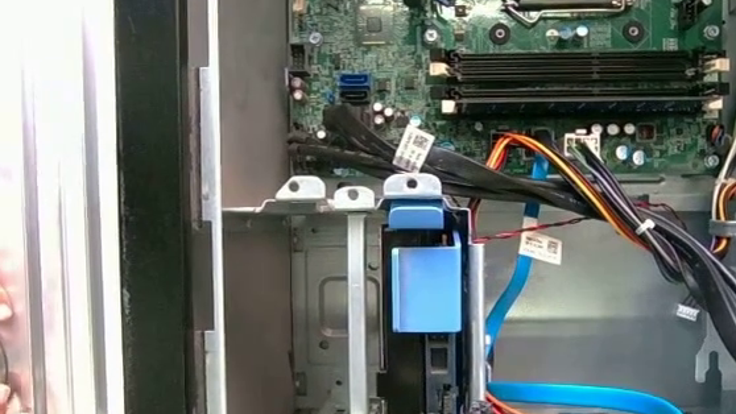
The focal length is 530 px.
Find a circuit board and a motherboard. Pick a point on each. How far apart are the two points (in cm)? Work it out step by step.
Circuit board: at (350, 16), depth ≈ 29.6 cm
Motherboard: at (467, 27), depth ≈ 29.4 cm
Gap across the image ≈ 6.7 cm
Depth gap = 29.6 − 29.4 = 0.2 cm
Straight-line distance = √(gap across the image² + depth gap²) = √(6.7² + 0.2²) = 6.7 cm
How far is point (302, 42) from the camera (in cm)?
29.5
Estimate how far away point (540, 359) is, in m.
0.32
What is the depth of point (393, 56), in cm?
29.5
